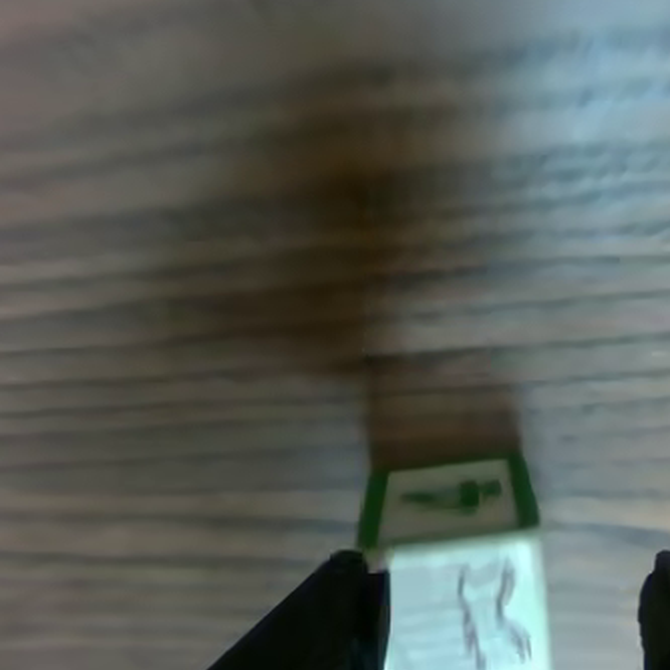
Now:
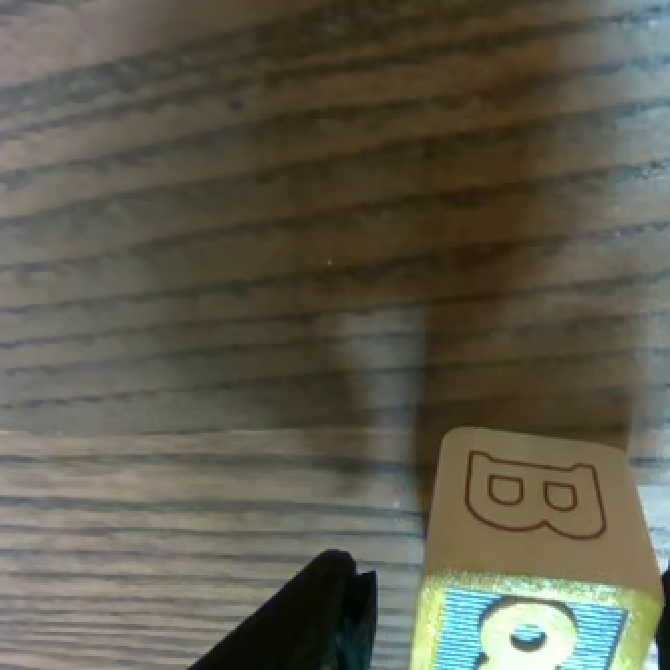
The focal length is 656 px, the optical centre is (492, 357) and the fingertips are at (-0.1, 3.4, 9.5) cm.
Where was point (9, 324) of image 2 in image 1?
[37, 397]
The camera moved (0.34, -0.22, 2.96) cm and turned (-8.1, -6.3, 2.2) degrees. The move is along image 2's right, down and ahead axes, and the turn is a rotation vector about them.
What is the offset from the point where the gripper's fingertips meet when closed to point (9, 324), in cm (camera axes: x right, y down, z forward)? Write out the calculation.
In image 1: (37, 397)
Lens distortion: small
Without the rotation = (37, 397) rotated by (8.1, 6.3, -2.2) degrees = (137, 319)
Parallax in x = 137 − 9 = 128 px
Pixels from centre = 137 − 492 = -355 px
Depth = (focal length × move right − pixels from centre × move ahead) ÷ parallax = (656 × 0.34 − (-355) × 2.96) ÷ 128 = (223.04 − (-1050.8)) ÷ 128 = 1273.84 ÷ 128 = 10.0 cm
Right of the camera = (x − centre x) × depth ÷ focal length = (9 − 492) × 10.0 ÷ 656 = -7.4 cm
Down from the camera = (y − centre y) × depth ÷ focal length = (324 − 357) × 10.0 ÷ 656 = -0.5 cm
From the fingertips = (right, down, depth) − fingertips = (-7.4, -0.5, 10.0) − (-0.1, 3.4, 9.5) = (-7.3, -3.9, 0.5) cm
Between the fingers? no
